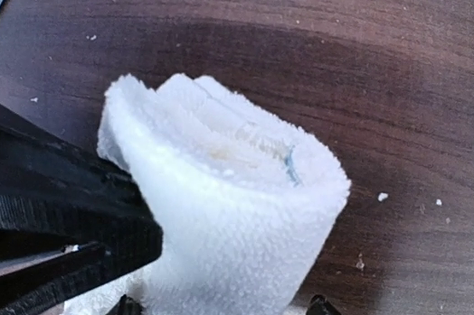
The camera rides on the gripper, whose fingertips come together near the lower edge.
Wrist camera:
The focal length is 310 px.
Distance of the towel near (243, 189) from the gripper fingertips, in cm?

Roughly 5.6 centimeters.

